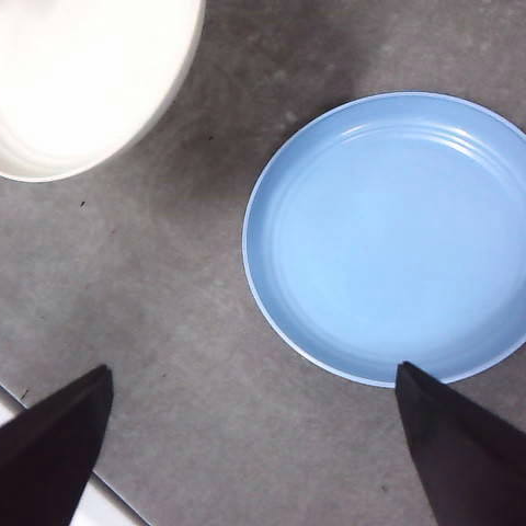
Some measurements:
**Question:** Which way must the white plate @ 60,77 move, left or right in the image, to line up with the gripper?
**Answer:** right

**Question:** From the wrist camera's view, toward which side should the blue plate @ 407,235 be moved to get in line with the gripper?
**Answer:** left

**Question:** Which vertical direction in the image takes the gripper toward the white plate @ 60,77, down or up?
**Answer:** up

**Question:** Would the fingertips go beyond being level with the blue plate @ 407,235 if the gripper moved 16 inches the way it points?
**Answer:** yes

